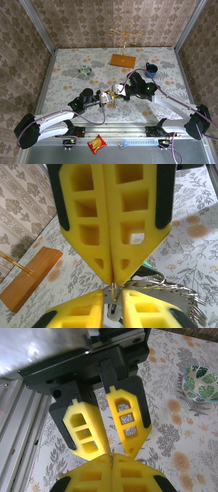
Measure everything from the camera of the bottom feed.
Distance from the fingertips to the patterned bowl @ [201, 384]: 43.2 cm.
